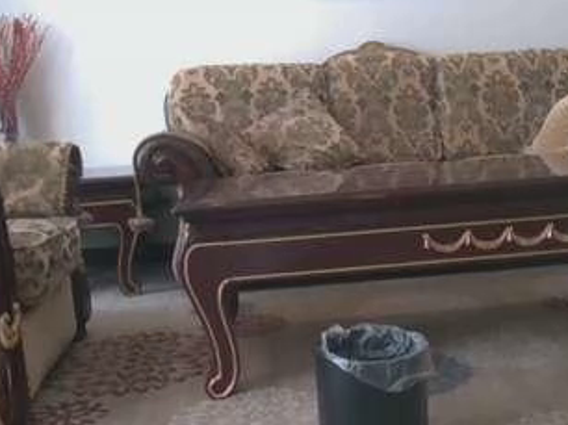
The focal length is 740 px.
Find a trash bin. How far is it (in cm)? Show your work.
Position in the image: (374, 407)
Edges: (318, 408), (427, 408)
Size in pixels = 427 - 318 = 109 px
Physical size ≈ 20.7 cm
Distance = focal length × physical size / size in pixels = 740 × 20.7 / 109 = 140.5 cm
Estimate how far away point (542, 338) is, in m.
2.214
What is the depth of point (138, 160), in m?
2.828
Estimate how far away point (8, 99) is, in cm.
350.0
